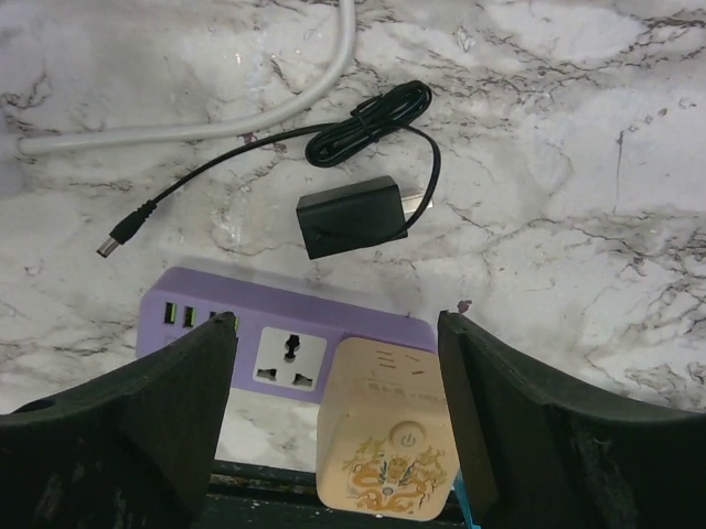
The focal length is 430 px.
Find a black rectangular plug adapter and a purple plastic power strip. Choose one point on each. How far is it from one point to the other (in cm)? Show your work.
Black rectangular plug adapter: pixel (356, 214), depth ≈ 19.8 cm
Purple plastic power strip: pixel (260, 305), depth ≈ 22.3 cm
Difference across the image ≈ 6.6 cm
Depth difference = 22.3 − 19.8 = 2.5 cm
Straight-line distance = √(difference across the image² + depth difference²) = √(6.6² + 2.5²) = 7.1 cm
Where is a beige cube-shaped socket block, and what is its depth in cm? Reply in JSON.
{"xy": [386, 446], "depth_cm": 17.3}
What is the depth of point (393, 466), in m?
0.18
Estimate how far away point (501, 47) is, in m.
0.21
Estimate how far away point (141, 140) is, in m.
0.21
